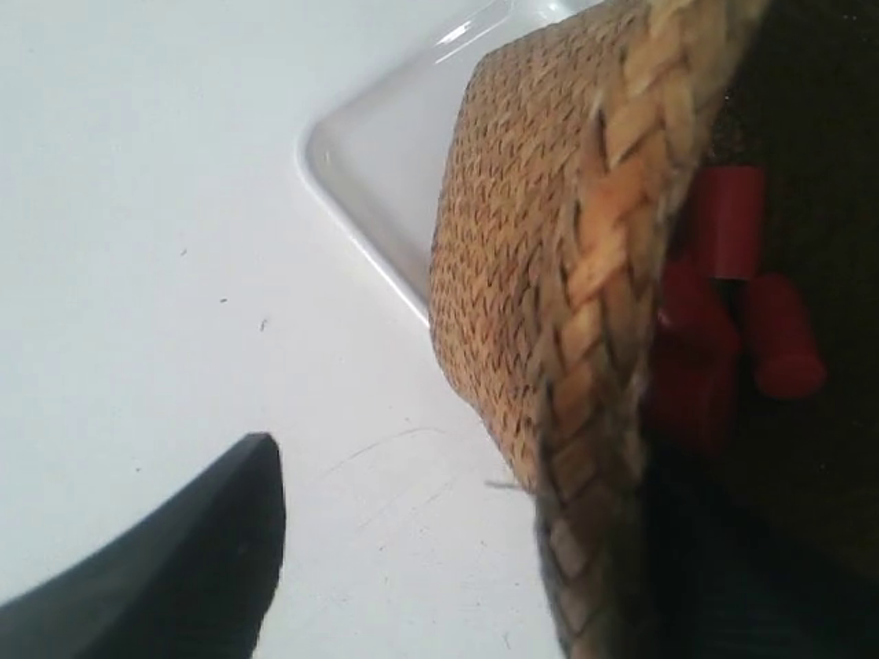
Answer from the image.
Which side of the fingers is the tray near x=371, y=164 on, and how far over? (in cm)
3.7 to the left
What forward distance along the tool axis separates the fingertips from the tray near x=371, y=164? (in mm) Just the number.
269
